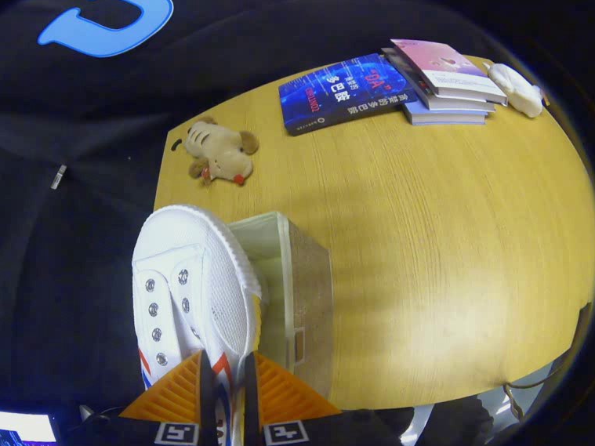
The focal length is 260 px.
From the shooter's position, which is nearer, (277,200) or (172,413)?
(172,413)

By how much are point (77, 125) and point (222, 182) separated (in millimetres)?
659

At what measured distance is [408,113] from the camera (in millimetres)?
390

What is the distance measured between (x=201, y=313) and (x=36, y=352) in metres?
0.925

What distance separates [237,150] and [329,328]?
40.6cm

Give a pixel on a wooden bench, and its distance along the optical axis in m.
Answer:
[428, 258], 0.324 m

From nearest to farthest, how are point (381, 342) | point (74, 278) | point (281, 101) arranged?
point (381, 342), point (281, 101), point (74, 278)

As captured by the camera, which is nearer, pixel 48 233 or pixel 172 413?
pixel 172 413

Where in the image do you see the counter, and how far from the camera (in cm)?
[451,236], 31.9 cm

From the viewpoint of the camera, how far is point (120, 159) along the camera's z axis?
0.806 metres

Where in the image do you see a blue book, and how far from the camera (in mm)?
(342, 92), 421 mm

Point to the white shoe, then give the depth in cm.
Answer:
[192, 291], 12.4 cm

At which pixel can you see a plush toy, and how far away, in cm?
[220,154], 47.5 cm

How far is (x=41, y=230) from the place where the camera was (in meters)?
0.538

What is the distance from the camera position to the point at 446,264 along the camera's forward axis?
30.9 centimetres

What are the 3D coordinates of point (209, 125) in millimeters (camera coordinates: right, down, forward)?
(-188, -270, 538)

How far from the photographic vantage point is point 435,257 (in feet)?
1.048

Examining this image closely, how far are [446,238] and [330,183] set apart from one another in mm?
211

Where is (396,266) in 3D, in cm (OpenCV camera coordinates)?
(14.1, 6.3, 33.9)

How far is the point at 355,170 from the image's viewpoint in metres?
0.417

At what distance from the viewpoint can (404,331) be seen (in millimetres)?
298

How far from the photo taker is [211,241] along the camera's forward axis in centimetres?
13.7

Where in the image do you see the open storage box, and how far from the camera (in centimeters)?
(299, 291), 22.4 centimeters
